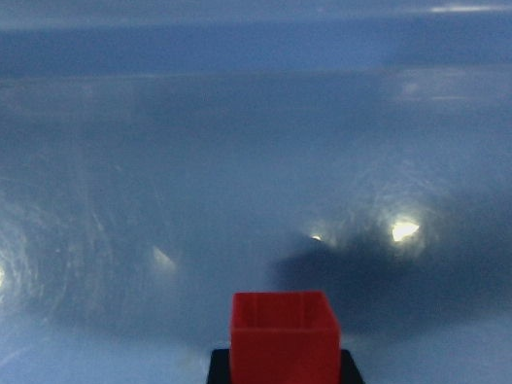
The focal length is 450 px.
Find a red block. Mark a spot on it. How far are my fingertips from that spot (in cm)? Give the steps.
Where the fingertips would meet: at (284, 373), depth: about 16.0 cm
Red block: at (285, 333), depth: about 13.0 cm
Ahead = object depth - fingertip depth = 13.0 - 16.0 = -3.0 cm
Right of the fingertips: about -0.2 cm
Down from the fingertips: about -2.3 cm
Straight-line distance = sqrt(ahead^2 + right^2 + down^2) = sqrt((-3.0)^2 + (-0.2)^2 + (-2.3)^2) = 3.8 cm
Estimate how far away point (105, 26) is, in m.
0.128
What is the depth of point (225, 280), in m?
0.173
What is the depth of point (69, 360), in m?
0.177
